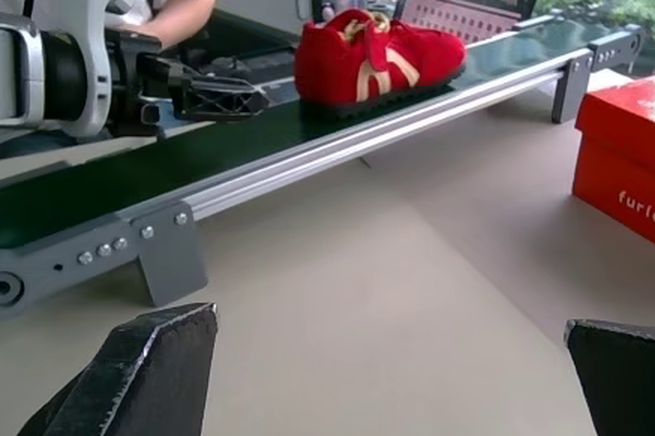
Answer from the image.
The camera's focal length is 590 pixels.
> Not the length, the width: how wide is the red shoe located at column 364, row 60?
Around 6.6 centimeters.
